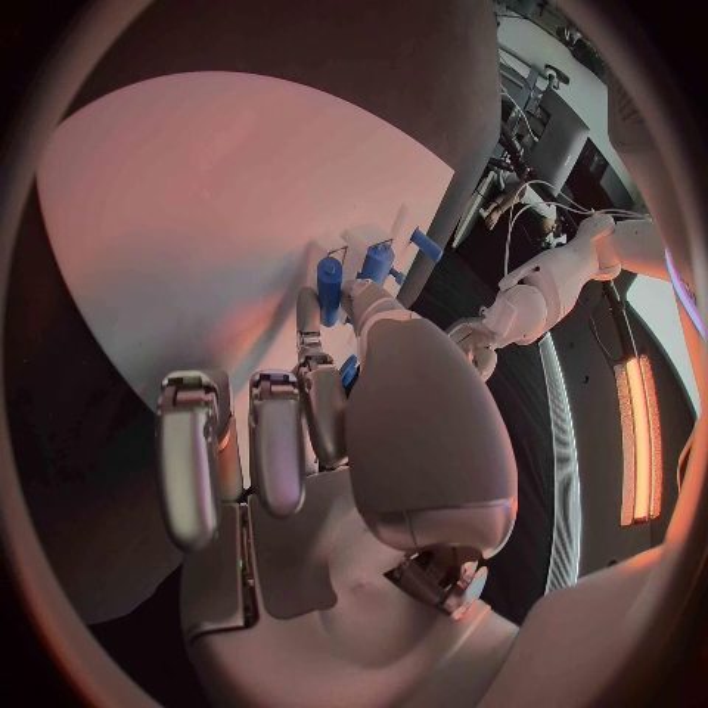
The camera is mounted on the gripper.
> In this picture, how far from the camera is the spot at pixel (x=353, y=252)? Give it in centimetres. Round it. Reply in plain English.
13 cm.
> camera to the spot at pixel (x=195, y=347) longer than camera to the spot at pixel (x=515, y=304)? Yes or no?
No.
> Depth of the spot at pixel (x=425, y=185) minus depth of the spot at pixel (x=335, y=255)? Give it in centimetres. Round it. Reply in plain English.
By about 7 cm.
> Can you see whether the spot at pixel (x=263, y=341) or the spot at pixel (x=382, y=227) is farther from the camera? Reply in plain English.
The spot at pixel (x=382, y=227), by depth.
> If you measured straight from the spot at pixel (x=353, y=252) to the spot at pixel (x=335, y=255) with a ruler, what would you get? Give it in centimetres. Round it. Reply in plain English.
Looks like 2 cm.
> how far between the spot at pixel (x=382, y=227) and the spot at pixel (x=263, y=341)
Give it in centimetres. Round it. Reply in plain English.
Estimated: 13 cm.
